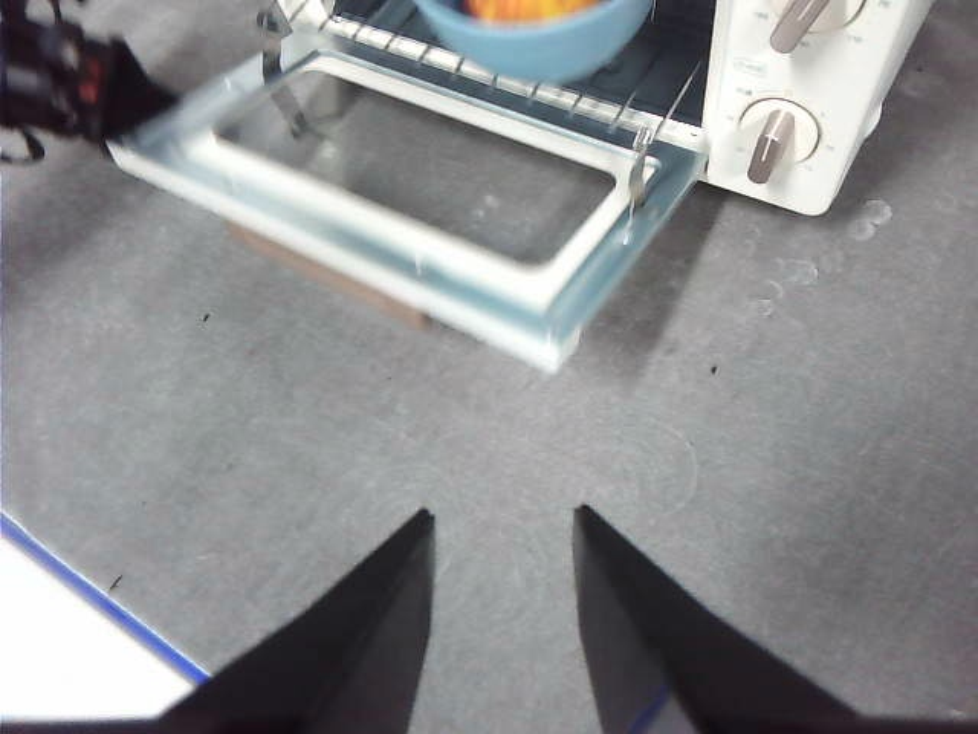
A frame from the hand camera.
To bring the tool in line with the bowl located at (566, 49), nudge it right.
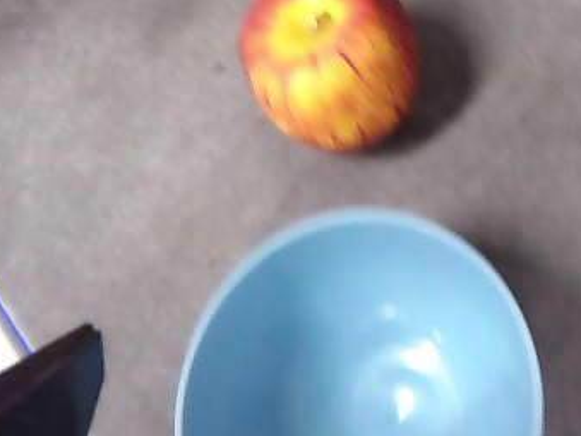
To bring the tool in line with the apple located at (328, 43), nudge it left.
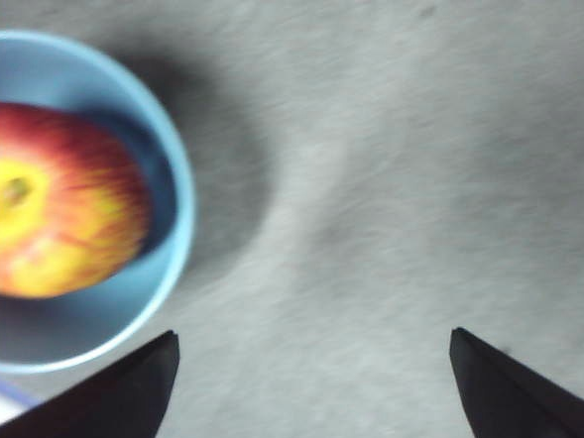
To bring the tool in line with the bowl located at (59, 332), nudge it left.
